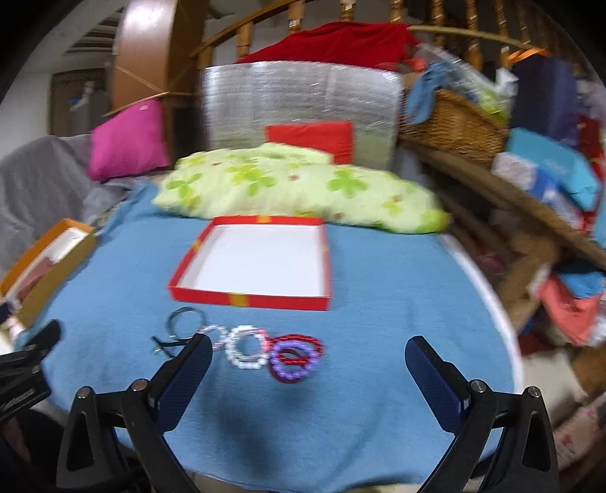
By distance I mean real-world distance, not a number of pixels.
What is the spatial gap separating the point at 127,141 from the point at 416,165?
1.358 meters

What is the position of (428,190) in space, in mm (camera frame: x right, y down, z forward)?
(650, -416, 1081)

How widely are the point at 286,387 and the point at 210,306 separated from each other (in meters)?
0.178

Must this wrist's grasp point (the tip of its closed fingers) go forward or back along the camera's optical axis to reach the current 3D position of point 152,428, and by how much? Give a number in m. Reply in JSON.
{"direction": "back", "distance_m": 0.084}

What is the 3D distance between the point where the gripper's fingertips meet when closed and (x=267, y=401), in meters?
0.174

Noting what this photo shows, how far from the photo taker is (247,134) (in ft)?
3.318

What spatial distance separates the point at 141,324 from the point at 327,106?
3.610 ft

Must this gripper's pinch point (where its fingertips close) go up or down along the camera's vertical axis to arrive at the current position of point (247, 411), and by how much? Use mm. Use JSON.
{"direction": "down", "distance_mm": 133}

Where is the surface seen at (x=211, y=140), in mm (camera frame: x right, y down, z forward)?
(-500, -666, 1020)

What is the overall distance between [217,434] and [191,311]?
0.196 m

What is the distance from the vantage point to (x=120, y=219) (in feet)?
1.875

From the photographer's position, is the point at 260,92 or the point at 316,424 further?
the point at 260,92

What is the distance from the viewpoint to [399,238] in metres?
0.571

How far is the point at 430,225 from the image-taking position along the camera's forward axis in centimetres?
59.4

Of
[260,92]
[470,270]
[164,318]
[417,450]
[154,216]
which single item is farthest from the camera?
[260,92]

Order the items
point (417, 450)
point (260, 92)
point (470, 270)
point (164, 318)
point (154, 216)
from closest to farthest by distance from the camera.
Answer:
point (417, 450) < point (164, 318) < point (470, 270) < point (154, 216) < point (260, 92)

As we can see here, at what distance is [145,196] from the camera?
64.2cm

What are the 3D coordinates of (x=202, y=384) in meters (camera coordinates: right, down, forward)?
(-0.133, 0.148, 0.248)

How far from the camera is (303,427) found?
0.225m

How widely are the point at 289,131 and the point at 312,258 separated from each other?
30.95 inches

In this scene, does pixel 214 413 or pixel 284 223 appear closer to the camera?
pixel 214 413

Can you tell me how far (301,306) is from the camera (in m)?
0.352

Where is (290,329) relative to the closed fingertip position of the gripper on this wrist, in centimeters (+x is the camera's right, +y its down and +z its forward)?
(-2.5, 5.2, 19.7)

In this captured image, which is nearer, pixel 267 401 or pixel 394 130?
pixel 267 401

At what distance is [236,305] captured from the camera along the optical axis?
1.147 ft

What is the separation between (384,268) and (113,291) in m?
0.563

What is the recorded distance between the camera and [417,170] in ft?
3.429
